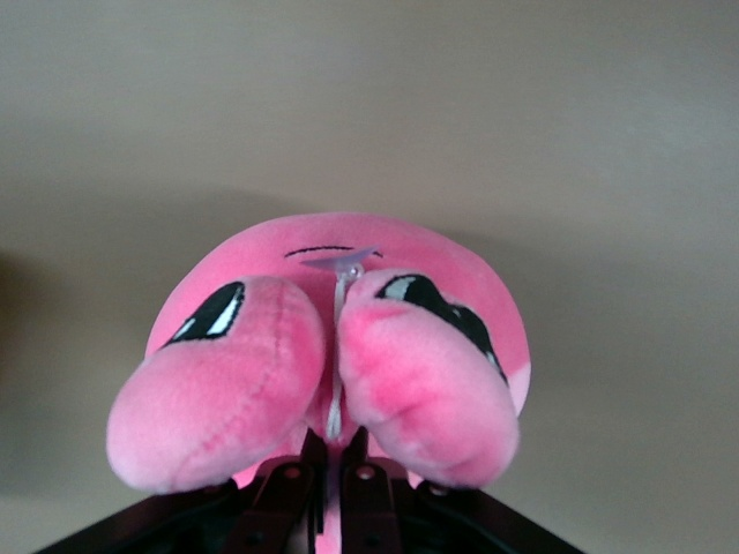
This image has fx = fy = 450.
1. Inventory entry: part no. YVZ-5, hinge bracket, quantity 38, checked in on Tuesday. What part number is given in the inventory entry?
The part number is YVZ-5.
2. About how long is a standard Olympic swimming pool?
An Olympic swimming pool is 50 metres long.
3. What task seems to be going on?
Picking up a soft toy
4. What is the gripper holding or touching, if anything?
The gripper's jaws are at a pink plush toy and the pale cord hanging in front of it.
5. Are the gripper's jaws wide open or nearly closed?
Nearly closed
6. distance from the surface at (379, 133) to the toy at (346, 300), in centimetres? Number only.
21.9
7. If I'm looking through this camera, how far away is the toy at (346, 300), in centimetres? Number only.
12.9
